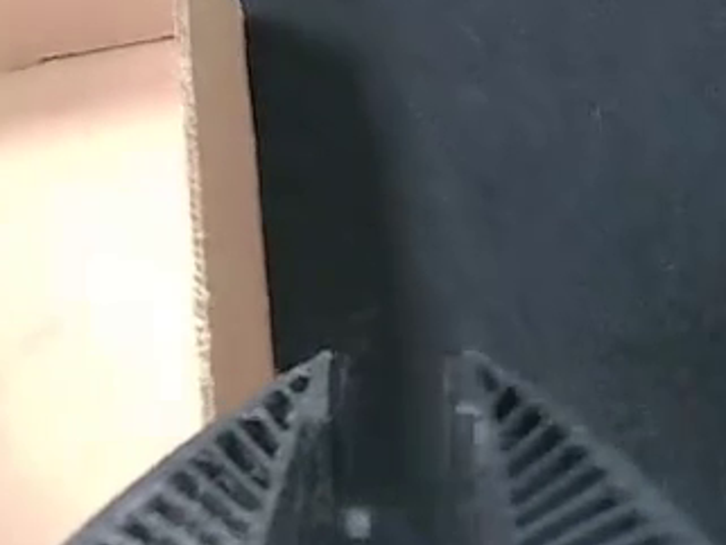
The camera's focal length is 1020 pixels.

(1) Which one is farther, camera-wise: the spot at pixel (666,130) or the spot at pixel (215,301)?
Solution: the spot at pixel (666,130)
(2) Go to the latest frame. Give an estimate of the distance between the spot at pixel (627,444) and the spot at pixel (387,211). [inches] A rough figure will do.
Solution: 3 in
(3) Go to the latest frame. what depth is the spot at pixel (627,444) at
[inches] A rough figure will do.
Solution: 8 in
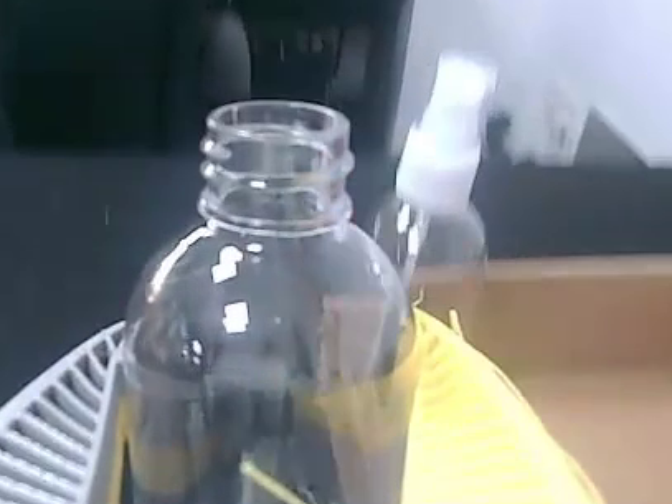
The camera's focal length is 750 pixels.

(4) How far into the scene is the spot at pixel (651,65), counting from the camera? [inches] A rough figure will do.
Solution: 56 in
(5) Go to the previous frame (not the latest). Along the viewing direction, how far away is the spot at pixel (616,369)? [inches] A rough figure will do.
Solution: 8 in
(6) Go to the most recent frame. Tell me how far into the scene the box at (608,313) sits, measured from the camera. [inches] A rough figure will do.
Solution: 12 in
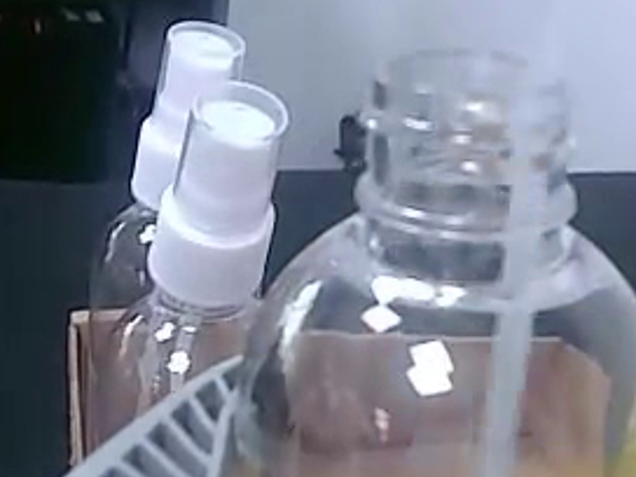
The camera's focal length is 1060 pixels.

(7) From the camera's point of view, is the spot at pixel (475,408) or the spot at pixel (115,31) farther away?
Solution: the spot at pixel (115,31)
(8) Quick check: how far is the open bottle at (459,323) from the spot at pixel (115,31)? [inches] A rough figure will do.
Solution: 75 in
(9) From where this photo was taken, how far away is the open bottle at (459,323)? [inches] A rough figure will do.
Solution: 4 in
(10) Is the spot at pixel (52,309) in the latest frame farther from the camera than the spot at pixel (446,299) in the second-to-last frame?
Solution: yes
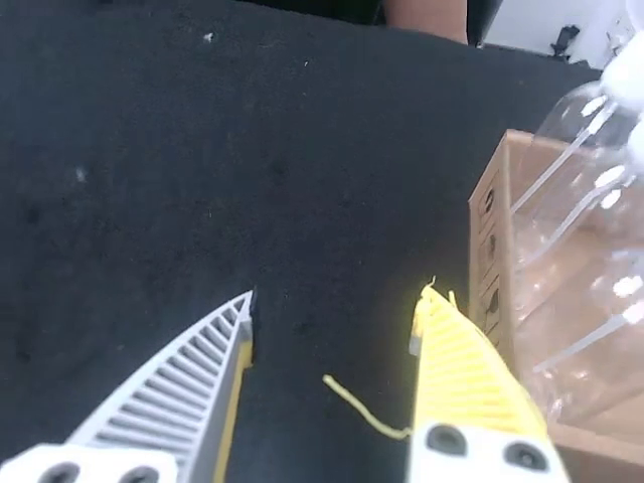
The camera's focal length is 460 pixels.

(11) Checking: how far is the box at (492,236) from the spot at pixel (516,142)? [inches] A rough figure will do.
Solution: 2 in
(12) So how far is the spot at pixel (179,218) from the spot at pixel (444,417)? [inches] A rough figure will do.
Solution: 8 in
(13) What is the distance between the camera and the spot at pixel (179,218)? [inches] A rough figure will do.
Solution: 10 in
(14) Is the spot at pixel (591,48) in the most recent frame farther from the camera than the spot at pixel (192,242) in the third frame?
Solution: yes
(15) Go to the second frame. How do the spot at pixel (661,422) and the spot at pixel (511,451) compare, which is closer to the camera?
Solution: the spot at pixel (511,451)
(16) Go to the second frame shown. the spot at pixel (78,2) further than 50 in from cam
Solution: no
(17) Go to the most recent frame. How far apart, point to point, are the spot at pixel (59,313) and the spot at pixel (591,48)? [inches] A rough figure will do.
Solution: 75 in
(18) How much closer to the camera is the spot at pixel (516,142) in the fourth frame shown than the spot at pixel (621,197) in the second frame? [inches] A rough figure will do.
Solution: 10 in
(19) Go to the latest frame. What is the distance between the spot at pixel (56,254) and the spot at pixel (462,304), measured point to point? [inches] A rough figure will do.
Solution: 8 in
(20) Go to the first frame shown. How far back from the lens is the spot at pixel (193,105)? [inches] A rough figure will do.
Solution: 8 in
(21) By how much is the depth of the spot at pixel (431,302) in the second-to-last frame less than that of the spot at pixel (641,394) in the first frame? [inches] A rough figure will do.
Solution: 4 in
